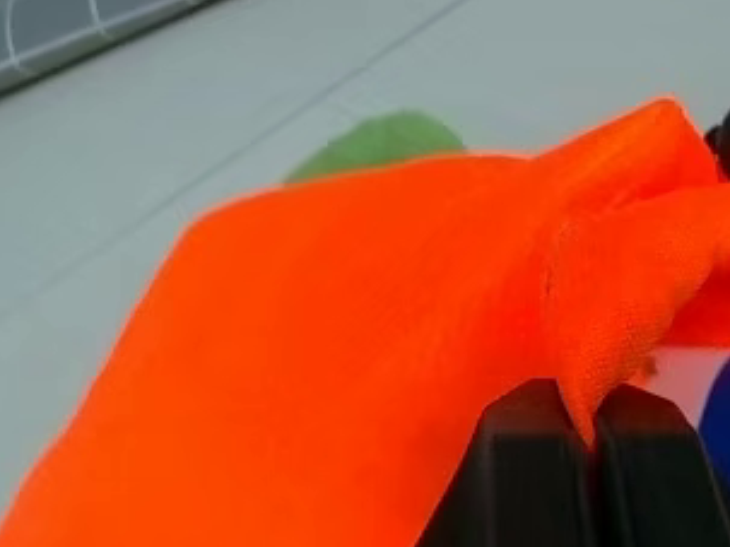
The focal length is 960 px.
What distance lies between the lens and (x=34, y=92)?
0.46m

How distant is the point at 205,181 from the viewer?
1.045 ft

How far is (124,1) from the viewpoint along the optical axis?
420 millimetres

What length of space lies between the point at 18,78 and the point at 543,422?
41.0cm

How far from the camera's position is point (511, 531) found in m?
0.07

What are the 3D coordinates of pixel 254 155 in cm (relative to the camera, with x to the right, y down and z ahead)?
(-3.5, -3.8, 31.6)

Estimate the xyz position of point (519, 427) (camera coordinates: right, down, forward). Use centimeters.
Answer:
(1.3, 1.3, 7.6)

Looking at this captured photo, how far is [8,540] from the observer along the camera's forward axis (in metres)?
0.19

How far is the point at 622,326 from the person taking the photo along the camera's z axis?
0.09 meters

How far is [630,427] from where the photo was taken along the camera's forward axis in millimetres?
74

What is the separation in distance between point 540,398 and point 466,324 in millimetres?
56

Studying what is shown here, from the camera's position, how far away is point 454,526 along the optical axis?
0.227 ft

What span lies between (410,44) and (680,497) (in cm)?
27.1

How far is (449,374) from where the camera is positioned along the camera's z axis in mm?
134

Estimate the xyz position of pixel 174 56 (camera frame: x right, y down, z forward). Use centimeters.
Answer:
(-7.8, -9.0, 41.3)
